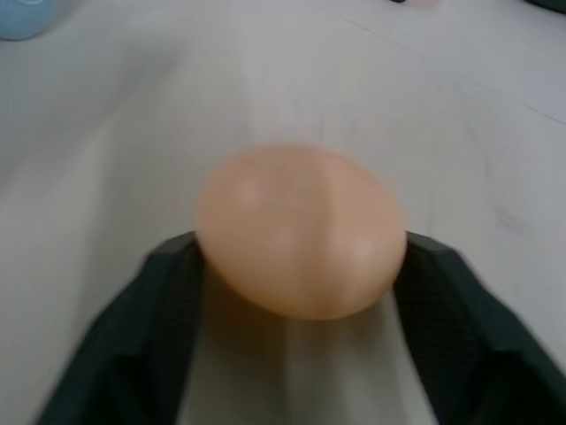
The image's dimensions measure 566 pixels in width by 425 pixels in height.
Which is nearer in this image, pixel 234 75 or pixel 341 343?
pixel 341 343

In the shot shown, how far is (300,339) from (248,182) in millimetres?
42

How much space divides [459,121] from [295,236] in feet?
0.45

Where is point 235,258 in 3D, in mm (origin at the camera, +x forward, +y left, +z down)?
(79, 10, 10)

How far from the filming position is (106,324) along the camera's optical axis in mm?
64

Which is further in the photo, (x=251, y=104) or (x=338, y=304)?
(x=251, y=104)

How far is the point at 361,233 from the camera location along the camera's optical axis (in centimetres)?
7.5

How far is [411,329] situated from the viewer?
3.14 inches

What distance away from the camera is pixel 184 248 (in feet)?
0.26

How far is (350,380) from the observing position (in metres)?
0.09

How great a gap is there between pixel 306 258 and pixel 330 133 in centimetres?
9.3

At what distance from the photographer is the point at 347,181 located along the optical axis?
0.09m

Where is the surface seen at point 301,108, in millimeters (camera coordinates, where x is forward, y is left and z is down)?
(157, -10, -47)

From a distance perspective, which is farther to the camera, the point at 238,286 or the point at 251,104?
the point at 251,104

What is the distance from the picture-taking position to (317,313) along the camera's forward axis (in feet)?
0.25

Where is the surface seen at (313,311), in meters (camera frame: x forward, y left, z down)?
(0.075, -0.008, 0.021)

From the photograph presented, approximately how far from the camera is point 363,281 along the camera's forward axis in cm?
7.5

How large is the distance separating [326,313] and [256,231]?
23 mm

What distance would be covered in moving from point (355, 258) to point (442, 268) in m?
0.02

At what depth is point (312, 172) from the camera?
86 mm

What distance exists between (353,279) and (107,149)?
0.10 metres
